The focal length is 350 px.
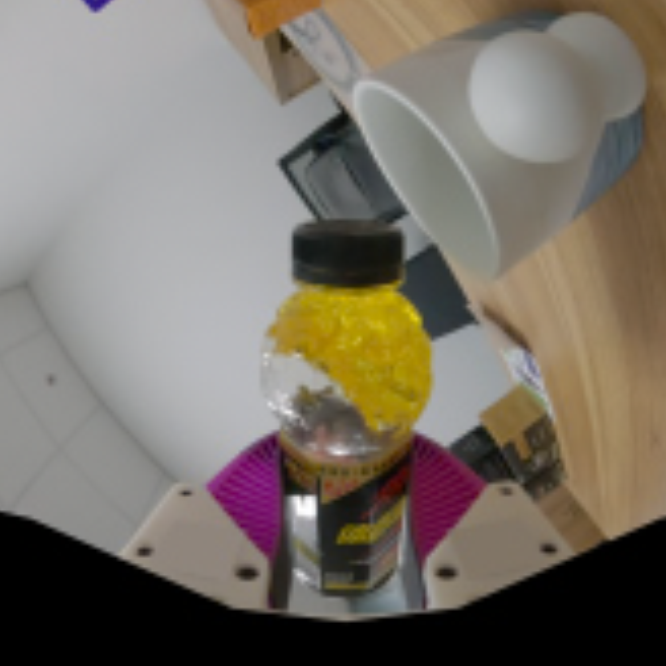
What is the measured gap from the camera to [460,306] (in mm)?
1439

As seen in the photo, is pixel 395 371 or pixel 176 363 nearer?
pixel 395 371

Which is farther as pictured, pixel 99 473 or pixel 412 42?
pixel 99 473

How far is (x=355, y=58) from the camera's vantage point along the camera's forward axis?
0.926 ft

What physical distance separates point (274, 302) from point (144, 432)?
4.072 feet

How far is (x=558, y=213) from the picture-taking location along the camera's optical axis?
0.087 m

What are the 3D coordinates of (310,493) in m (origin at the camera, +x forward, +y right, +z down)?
(0.117, -0.008, 0.057)

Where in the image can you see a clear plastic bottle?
(339, 395)

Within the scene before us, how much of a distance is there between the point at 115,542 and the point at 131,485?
17.04 inches

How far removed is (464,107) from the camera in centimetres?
7.0

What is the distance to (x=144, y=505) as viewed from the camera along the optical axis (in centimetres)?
168.2

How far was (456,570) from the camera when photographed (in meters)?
0.065

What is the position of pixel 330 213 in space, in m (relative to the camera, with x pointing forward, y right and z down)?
(1.108, -0.009, -0.387)

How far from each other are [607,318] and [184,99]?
181.6 centimetres

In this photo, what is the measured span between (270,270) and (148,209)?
0.702 m

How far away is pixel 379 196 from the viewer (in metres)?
1.033

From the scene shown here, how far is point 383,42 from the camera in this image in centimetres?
21.3

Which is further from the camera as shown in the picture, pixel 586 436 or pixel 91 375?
pixel 91 375
